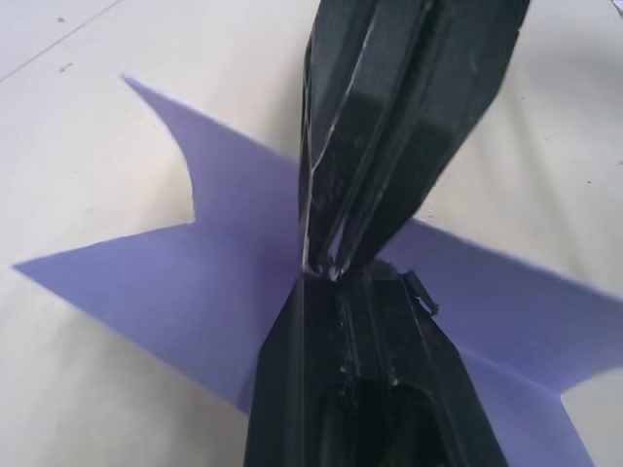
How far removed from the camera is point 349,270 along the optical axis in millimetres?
69

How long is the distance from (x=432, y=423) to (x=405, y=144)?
40 mm

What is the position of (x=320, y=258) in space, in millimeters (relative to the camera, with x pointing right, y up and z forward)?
(2, -5, 70)

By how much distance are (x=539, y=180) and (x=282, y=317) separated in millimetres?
179

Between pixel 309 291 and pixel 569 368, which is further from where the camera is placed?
pixel 569 368

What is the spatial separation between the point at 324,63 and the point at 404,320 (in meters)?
0.047

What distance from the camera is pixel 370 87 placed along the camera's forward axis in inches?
2.20

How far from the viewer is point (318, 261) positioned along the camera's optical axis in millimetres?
71

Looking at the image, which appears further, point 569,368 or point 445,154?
point 569,368

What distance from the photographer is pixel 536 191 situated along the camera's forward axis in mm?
190

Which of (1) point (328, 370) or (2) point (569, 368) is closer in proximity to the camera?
(1) point (328, 370)

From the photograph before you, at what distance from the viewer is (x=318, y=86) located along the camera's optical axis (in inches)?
2.71

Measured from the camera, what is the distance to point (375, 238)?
2.56 inches

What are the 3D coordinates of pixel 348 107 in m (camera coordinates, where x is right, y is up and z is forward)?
(0.006, 0.019, 0.058)

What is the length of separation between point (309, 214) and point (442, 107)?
0.091 feet

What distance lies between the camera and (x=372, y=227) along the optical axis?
0.207ft

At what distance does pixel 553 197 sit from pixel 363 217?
0.168 metres

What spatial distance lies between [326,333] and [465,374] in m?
0.023

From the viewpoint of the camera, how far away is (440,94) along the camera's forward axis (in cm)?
5.6

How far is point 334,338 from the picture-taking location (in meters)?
0.062

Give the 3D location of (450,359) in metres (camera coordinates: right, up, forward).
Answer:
(0.022, -0.020, 0.061)
